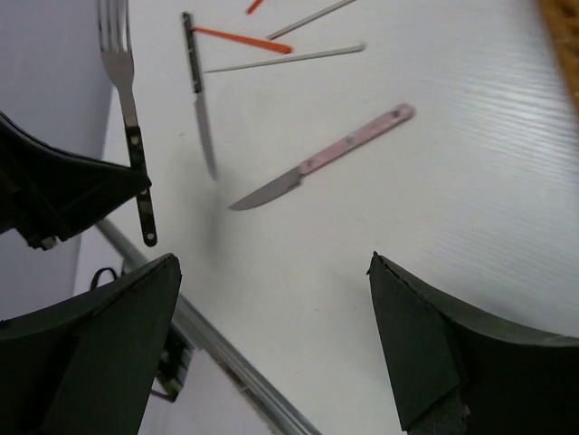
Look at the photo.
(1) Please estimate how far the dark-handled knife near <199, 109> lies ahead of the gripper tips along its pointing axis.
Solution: Approx. 0.326m
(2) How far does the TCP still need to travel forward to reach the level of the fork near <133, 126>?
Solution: Approx. 0.170m
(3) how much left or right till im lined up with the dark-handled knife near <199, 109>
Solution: Left 0.114m
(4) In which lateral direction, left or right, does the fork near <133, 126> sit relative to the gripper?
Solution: Left
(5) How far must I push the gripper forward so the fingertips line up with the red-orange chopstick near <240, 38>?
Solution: Approx. 0.340m
